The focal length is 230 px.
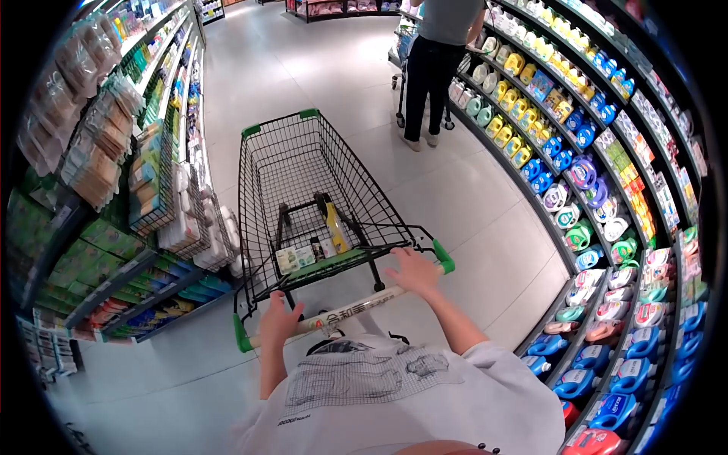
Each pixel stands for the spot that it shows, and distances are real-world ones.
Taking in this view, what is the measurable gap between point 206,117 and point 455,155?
2693mm

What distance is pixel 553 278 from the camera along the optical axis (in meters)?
1.562

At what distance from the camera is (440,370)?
0.240 m

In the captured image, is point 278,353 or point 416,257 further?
point 416,257

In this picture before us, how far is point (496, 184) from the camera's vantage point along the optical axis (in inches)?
73.65

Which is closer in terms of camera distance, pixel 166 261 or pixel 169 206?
pixel 169 206

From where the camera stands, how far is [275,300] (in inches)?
17.90

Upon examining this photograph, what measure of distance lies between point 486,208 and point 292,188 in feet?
4.969

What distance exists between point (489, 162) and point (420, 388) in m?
2.279

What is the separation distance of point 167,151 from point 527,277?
2309 mm

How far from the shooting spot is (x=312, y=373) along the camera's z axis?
10.35 inches

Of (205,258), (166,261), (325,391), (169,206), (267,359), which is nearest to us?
(325,391)

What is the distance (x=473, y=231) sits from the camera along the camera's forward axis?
5.406 feet

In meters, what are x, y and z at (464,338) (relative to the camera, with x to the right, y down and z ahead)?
(0.193, 0.207, 0.379)

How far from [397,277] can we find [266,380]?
0.347m

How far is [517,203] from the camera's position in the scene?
182.8 cm

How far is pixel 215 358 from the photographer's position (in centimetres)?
120.0

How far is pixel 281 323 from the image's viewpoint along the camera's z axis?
0.399m

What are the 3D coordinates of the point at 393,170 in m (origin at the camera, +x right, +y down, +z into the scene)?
(0.236, -0.453, 1.743)

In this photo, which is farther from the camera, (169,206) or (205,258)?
(205,258)

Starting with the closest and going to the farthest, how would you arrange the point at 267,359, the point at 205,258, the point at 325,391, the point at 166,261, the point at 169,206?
the point at 325,391, the point at 267,359, the point at 169,206, the point at 166,261, the point at 205,258

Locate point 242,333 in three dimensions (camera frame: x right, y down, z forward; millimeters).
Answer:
(-260, 225, 417)

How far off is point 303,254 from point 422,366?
785 millimetres
